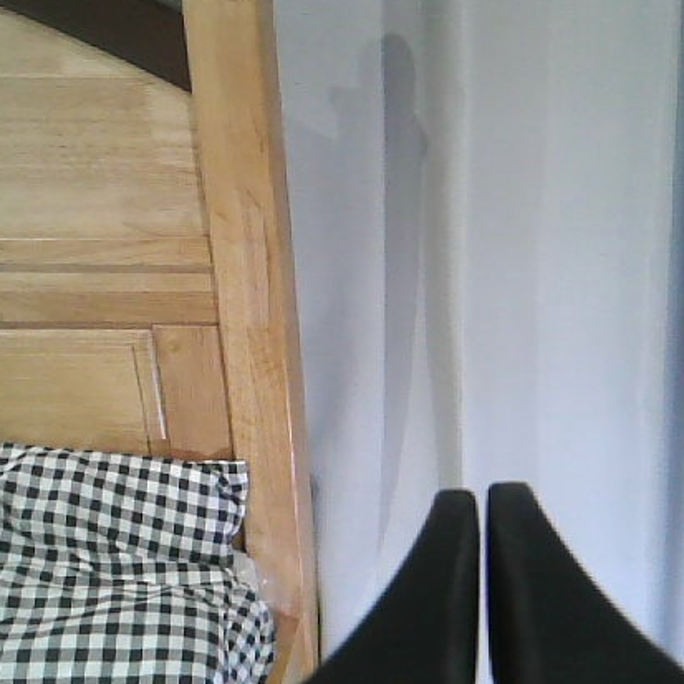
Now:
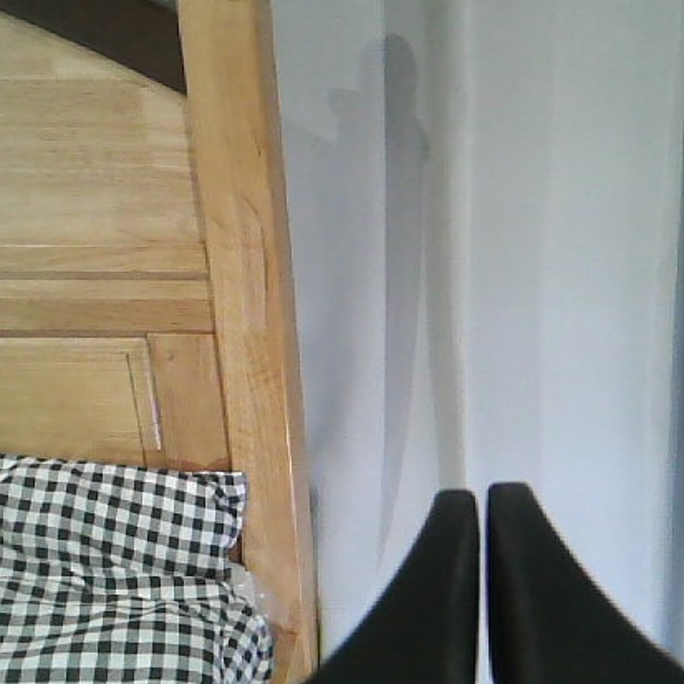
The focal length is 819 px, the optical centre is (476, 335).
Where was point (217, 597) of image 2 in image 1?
[221, 582]
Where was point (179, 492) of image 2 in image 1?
[183, 481]
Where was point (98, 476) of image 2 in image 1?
[104, 464]
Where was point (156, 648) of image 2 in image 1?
[162, 629]
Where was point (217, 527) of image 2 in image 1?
[221, 515]
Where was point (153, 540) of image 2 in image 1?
[158, 527]
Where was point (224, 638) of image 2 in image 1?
[228, 621]
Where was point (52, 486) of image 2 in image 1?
[59, 474]
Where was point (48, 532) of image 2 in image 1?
[56, 519]
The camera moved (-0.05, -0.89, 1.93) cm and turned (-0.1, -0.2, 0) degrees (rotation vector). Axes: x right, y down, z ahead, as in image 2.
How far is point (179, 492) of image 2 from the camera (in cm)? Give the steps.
Match in image 1: (183, 481)
Lens distortion: small
With the camera's turn undone = (183, 481) rotated by (0.1, 0.2, 0) degrees = (186, 479)
Disparity in y = 479 − 492 = -13 px
Pixels from centre = 479 − 335 = 144 px
Depth = (focal length × move down − pixels from centre × move ahead) ÷ disparity = (819 × (-0.89) − 144 × 1.93) ÷ (-13) = (-728.91 − 277.92) ÷ (-13) = -1006.83 ÷ (-13) = 77.4 cm
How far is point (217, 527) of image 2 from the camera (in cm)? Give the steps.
Match in image 1: (221, 515)
Lens distortion: small
With the camera's turn undone = (221, 515) rotated by (0.1, 0.2, 0) degrees = (224, 513)
Disparity in y = 513 − 527 = -14 px
Pixels from centre = 513 − 335 = 178 px
Depth = (focal length × move down − pixels from centre × move ahead) ÷ disparity = (819 × (-0.89) − 178 × 1.93) ÷ (-14) = (-728.91 − 343.54) ÷ (-14) = -1072.45 ÷ (-14) = 76.6 cm
